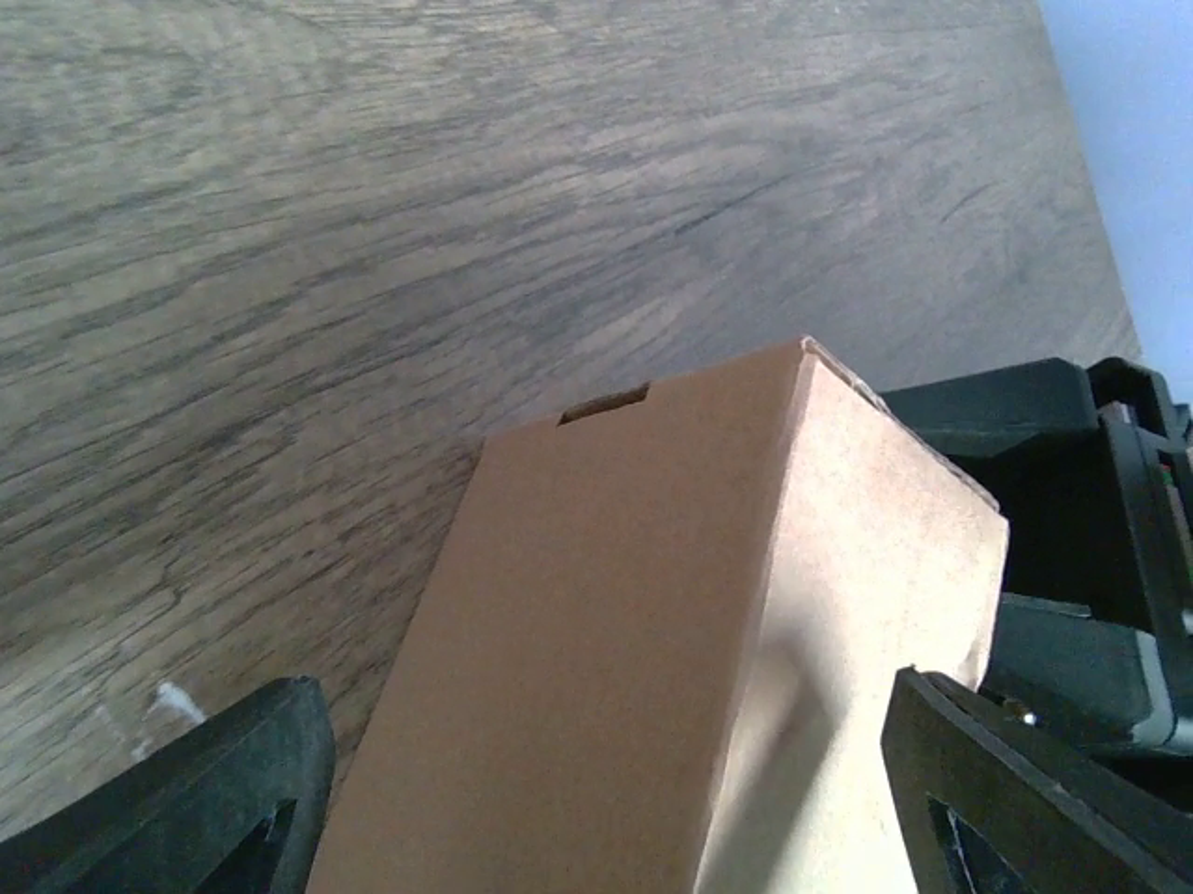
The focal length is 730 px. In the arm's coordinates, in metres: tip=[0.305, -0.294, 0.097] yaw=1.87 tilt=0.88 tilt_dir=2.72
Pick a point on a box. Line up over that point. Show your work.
Box: at (694, 572)
Going straight down, the gripper lands at: (608, 719)
Error right in the image: about 0.010 m
Error up in the image: about 0.020 m
Image right, in the arm's axes = (cos(yaw), sin(yaw)) = (cos(1.87), sin(1.87)) = (-0.295, 0.956)
Image up, in the arm's axes = (-sin(yaw), cos(yaw)) = (-0.956, -0.295)
Move = error right * image right + error up * image up = 0.010 * (-0.295, 0.956) + 0.020 * (-0.956, -0.295) = (-0.022, 0.004) m
New position = tip + move = (0.305, -0.294) + (-0.022, 0.004) = (0.283, -0.290) m
Distance to move = sqrt((-0.022)^2 + 0.004^2) = 0.022 m
Lined up before moving (within 0.02 m)? 0.022 >= 0.02, so no
